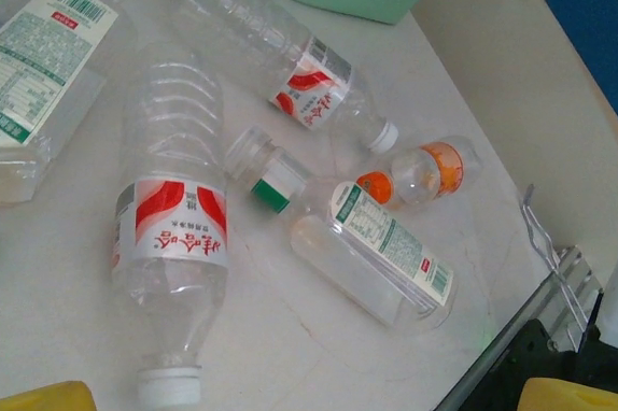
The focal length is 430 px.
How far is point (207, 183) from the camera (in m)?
0.248
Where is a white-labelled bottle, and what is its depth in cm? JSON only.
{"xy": [170, 242], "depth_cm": 22.0}
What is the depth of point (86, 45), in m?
0.233
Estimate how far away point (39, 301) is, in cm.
23.3
